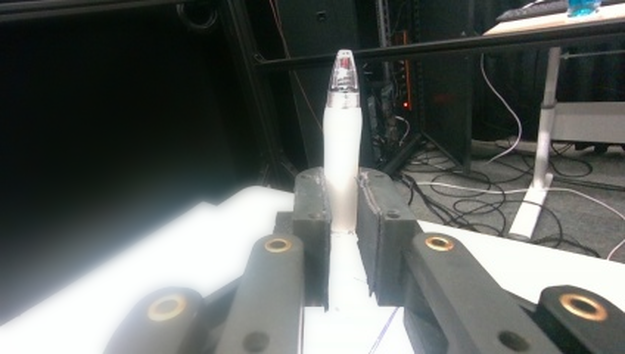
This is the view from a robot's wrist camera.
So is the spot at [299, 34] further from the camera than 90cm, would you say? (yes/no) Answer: yes
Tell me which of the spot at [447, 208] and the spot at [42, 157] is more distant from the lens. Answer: the spot at [447, 208]
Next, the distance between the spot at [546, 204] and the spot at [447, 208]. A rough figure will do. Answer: approx. 38cm
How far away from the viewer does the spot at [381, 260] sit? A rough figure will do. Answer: approx. 8cm
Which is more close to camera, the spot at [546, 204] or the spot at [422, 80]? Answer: the spot at [546, 204]
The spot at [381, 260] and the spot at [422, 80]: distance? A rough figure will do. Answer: approx. 192cm
